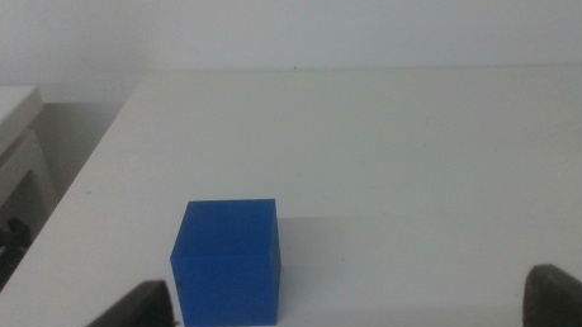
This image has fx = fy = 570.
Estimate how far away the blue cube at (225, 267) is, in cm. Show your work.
Actual size: about 7.1 cm
Edges: (224, 200), (227, 326)
Size in pixels = sqrt((227 - 224)^2 + (326 - 200)^2) = 126 px
Depth = focal length * actual size / size in pixels = 570 * 7.1 / 126 = 32.1 cm
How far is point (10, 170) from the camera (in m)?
0.573
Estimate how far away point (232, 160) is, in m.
0.476
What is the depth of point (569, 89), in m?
0.575
